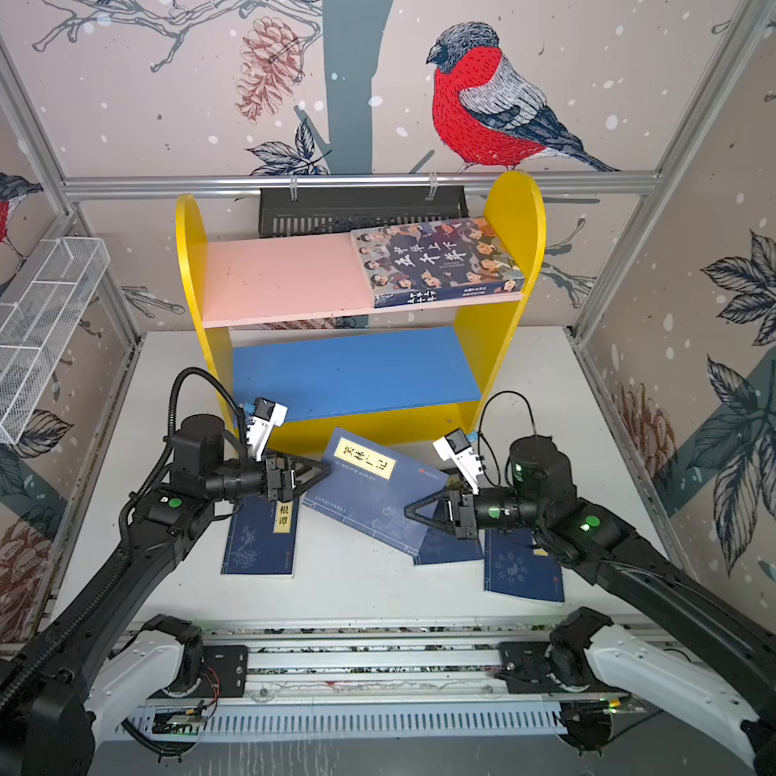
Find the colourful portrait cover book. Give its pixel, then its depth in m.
(446, 260), 0.734 m
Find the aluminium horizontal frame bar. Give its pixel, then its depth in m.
(83, 186), 0.926 m
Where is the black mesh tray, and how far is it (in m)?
(313, 211), 0.962 m
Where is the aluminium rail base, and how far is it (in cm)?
(360, 678), 74.6 cm
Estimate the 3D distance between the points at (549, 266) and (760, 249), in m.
0.431
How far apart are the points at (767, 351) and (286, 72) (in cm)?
89.4
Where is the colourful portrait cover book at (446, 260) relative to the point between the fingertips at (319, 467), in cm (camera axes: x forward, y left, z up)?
-0.2, -19.8, 32.5
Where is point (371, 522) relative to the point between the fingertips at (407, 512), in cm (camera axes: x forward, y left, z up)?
0.1, 5.3, -1.5
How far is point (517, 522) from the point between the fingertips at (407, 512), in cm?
15.3
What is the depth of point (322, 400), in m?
0.915
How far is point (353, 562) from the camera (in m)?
0.863
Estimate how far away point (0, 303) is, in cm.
78.0
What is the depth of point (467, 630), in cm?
80.8
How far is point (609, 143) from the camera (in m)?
0.896
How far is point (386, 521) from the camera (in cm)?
68.9
